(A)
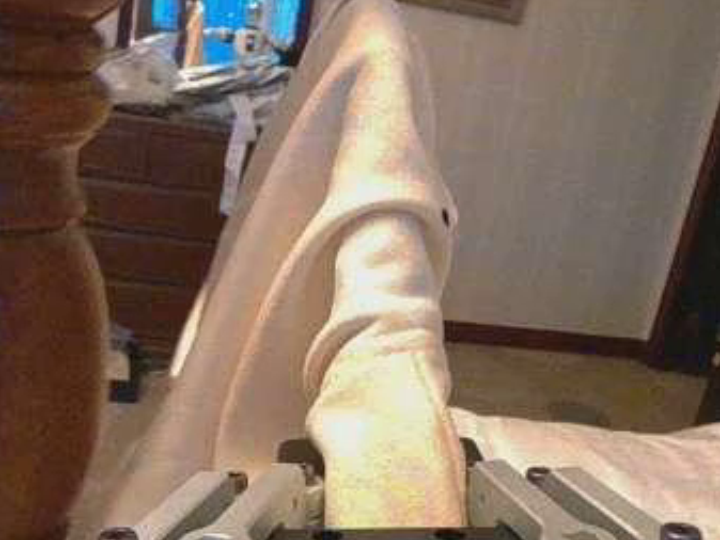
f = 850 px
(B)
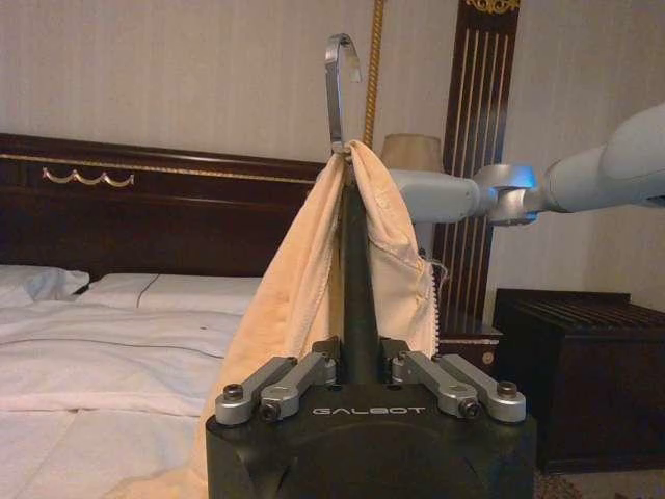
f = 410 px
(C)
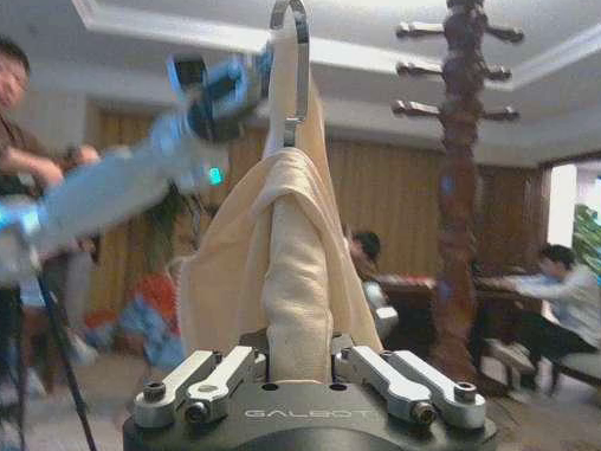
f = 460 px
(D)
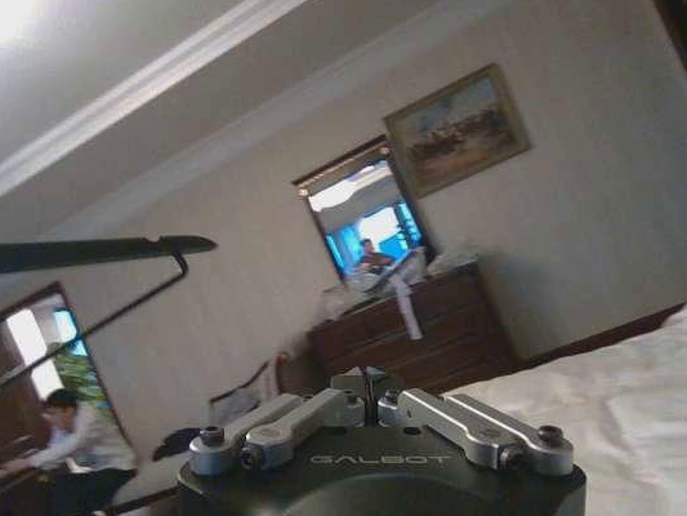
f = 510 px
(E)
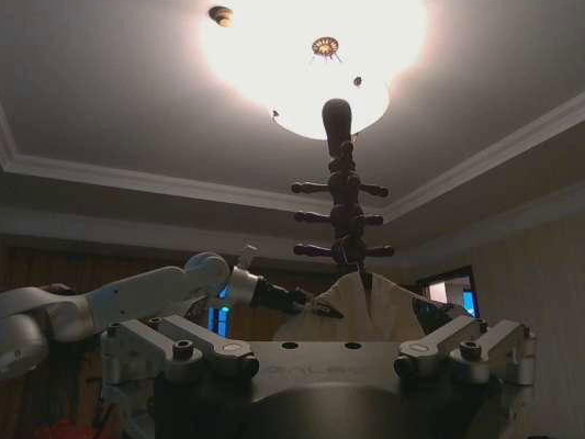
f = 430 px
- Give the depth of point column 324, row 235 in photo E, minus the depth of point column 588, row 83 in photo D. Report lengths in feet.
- 5.5 ft
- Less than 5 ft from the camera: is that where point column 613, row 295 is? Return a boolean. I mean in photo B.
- false
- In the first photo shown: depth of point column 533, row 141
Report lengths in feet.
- 11.9 ft
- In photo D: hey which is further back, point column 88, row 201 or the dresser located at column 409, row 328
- point column 88, row 201
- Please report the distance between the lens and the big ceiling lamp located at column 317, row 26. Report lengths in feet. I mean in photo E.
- 6.7 ft
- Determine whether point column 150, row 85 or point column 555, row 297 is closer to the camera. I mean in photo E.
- point column 150, row 85
